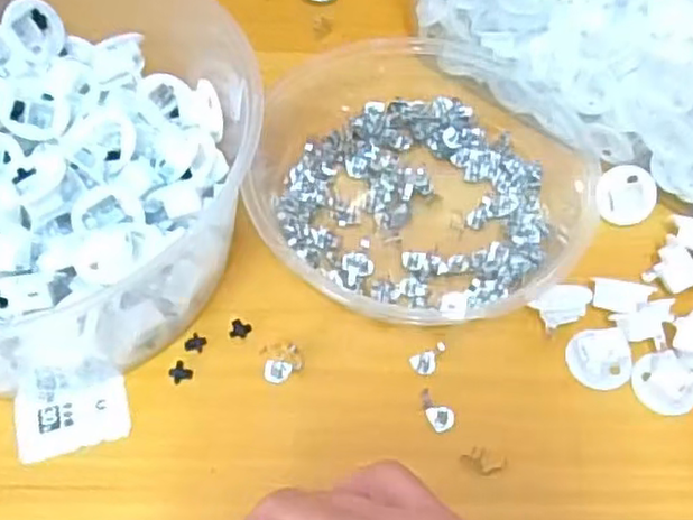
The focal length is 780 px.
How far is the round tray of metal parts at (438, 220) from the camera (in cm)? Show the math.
Edges: (243, 183), (597, 181)
True span ≈ 20.0 cm
Span in pixels = √((597 − 243)² + (183 − 181)²) = 354 px
Depth = focal length × true span ÷ span in pixels = 780 × 20.0 ÷ 354 = 44.1 cm
